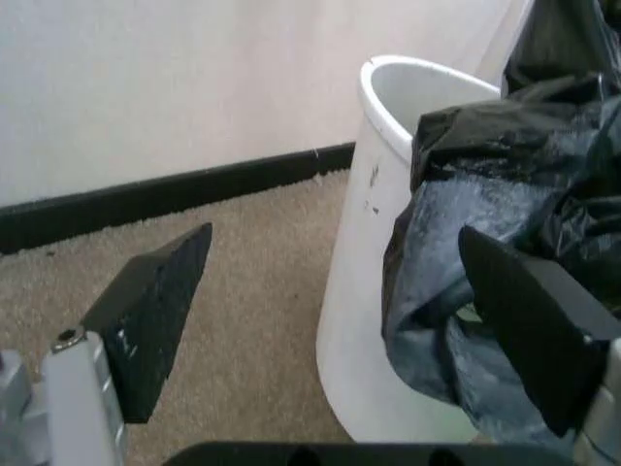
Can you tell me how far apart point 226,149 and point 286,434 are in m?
0.35

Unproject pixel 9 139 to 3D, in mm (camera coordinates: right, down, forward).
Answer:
(-342, -83, 351)

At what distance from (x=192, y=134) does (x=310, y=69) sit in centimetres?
22.8

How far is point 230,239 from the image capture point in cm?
51.8

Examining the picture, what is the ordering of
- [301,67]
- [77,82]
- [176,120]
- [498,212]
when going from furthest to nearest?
[301,67], [176,120], [77,82], [498,212]

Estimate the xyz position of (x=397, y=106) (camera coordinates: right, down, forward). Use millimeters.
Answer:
(99, -112, 358)

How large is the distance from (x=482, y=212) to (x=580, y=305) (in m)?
0.07

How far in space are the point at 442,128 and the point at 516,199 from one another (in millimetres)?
44

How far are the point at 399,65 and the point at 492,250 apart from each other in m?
0.28

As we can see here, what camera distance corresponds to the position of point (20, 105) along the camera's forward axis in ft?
1.13

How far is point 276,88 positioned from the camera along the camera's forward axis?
0.54 meters

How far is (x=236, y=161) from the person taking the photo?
0.56 m

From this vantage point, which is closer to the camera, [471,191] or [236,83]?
[471,191]

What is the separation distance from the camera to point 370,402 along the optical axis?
314mm

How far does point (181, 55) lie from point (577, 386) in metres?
0.47

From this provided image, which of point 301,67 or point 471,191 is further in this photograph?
point 301,67

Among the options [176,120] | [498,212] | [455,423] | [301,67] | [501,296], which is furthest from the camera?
[301,67]

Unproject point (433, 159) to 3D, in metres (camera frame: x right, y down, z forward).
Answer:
(0.061, -0.028, 0.155)

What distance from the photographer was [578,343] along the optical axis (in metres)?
0.07

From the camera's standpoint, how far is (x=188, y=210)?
1.736 feet

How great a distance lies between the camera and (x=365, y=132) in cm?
25.4

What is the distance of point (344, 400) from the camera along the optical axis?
346mm

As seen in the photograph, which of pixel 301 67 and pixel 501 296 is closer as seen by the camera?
pixel 501 296
